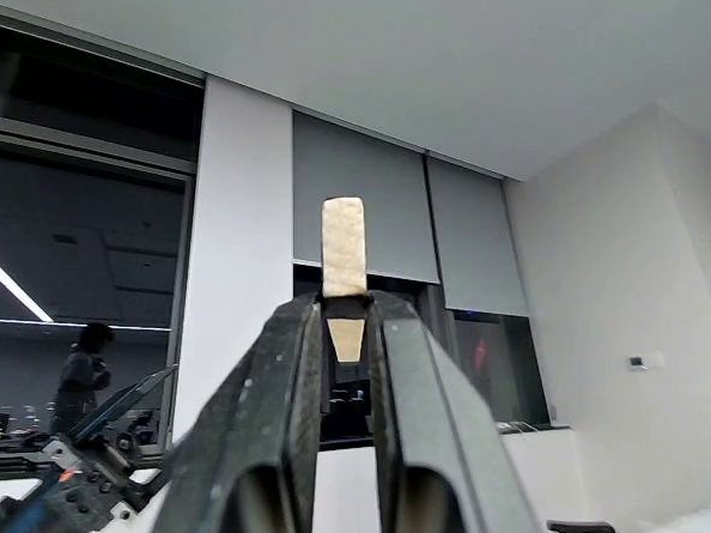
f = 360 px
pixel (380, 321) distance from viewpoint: 78 mm
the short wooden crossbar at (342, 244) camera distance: 105 mm
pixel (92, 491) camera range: 227 mm
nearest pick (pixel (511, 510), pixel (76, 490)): Pixel (511, 510)
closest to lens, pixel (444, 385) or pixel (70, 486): Pixel (444, 385)
